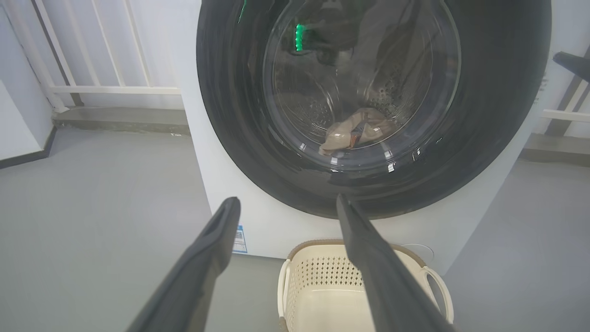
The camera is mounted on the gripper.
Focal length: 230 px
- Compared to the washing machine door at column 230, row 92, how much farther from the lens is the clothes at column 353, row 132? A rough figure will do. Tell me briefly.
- About 9 cm further away.
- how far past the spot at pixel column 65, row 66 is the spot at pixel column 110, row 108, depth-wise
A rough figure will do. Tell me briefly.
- Just about 21 cm.
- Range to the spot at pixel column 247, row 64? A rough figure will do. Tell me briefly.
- Depth: 35 cm.
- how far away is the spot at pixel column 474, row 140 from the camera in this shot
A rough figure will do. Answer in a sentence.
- It's roughly 34 cm from the lens.
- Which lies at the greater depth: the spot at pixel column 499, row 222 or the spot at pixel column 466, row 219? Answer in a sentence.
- The spot at pixel column 499, row 222 is further.
